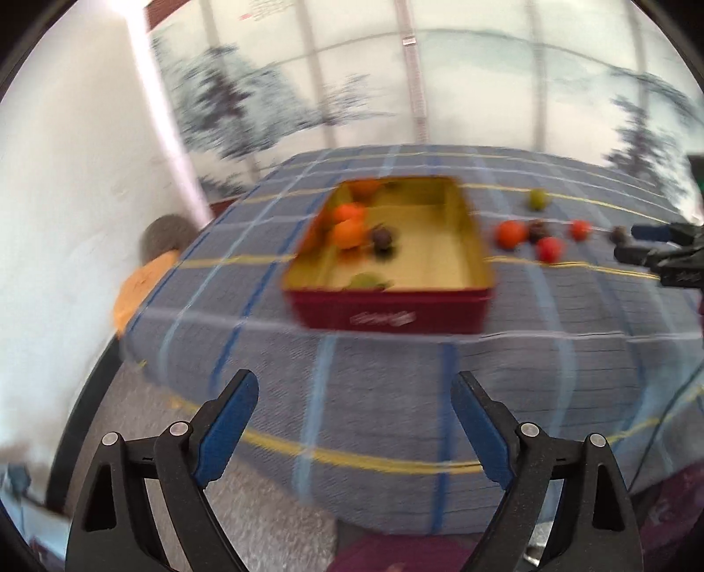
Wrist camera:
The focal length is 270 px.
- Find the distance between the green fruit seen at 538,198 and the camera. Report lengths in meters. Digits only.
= 0.323
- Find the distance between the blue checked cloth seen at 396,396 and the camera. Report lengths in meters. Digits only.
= 0.190
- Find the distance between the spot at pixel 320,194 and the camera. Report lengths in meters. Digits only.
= 0.480
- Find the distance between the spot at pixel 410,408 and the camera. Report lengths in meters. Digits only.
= 0.182
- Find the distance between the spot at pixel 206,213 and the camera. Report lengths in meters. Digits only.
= 1.665
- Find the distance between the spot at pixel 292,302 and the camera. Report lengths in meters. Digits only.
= 0.228
